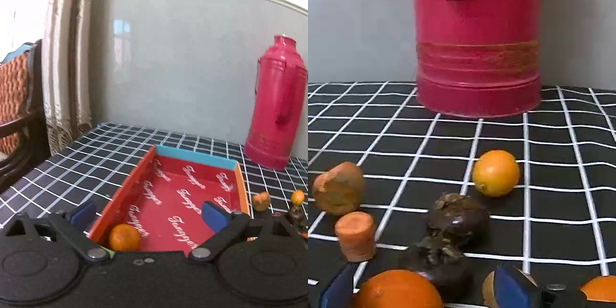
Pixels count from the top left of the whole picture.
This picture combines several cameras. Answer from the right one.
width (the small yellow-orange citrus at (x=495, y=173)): 3.3 centimetres.
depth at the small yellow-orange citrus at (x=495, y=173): 24.6 centimetres.
